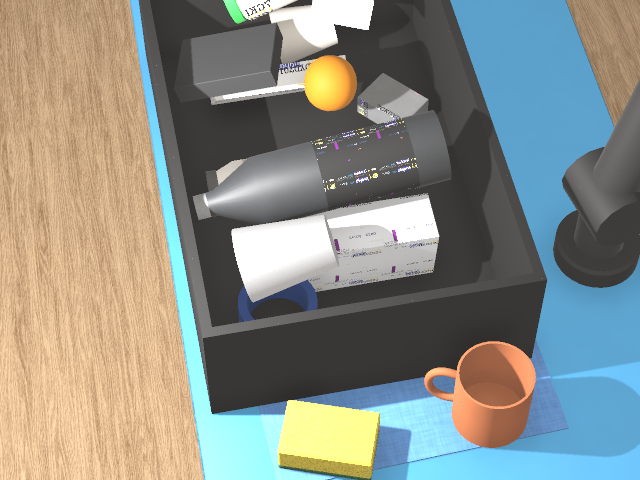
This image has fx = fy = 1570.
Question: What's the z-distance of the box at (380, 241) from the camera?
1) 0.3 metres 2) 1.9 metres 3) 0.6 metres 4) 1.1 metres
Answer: 2

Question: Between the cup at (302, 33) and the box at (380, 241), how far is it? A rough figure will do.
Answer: 0.3 metres

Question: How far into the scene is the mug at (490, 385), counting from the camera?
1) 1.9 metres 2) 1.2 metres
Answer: 1

